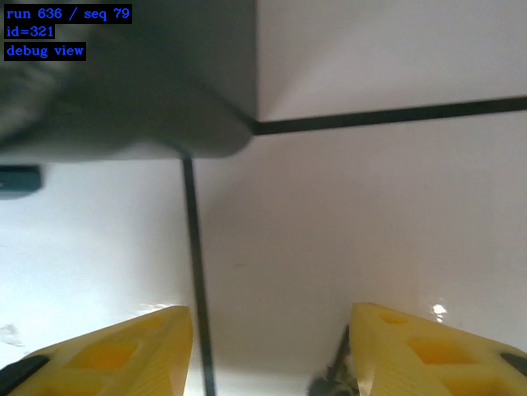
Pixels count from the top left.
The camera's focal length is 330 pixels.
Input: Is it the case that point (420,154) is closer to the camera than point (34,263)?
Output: Yes.
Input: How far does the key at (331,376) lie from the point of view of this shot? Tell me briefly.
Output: Maybe 9.9 cm.
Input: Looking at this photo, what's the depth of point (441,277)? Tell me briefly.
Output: Depth: 9.1 cm.
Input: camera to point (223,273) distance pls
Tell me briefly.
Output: Estimated at 10.1 cm.
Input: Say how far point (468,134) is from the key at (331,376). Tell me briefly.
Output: approx 8.0 cm
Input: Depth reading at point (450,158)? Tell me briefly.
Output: Close to 8.8 cm.
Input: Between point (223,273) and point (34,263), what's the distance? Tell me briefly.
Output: Estimated: 6.7 cm.
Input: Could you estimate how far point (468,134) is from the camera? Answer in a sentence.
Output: The depth is 8.7 cm.
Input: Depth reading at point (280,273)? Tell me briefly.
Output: About 9.8 cm.
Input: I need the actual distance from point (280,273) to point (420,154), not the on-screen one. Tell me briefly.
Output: 5.2 cm or so.
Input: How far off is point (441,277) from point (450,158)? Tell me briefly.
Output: Approximately 3.3 cm.
